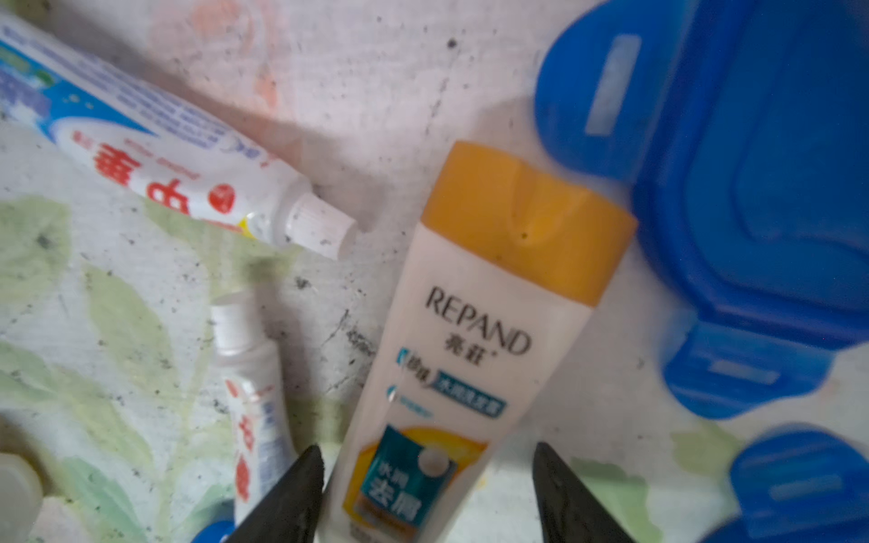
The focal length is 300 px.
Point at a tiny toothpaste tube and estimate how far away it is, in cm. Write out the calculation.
Location: (161, 148)
Edges: (141, 195), (188, 102)
Span in the image = sqrt((188 - 141)^2 + (195 - 102)^2) = 104 px
True span: about 2.4 cm
Distance = focal length * true span / span in the image = 300 * 2.4 / 104 = 6.9 cm
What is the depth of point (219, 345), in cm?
8.6
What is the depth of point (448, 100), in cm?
7.4
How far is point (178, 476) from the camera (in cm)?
11.7
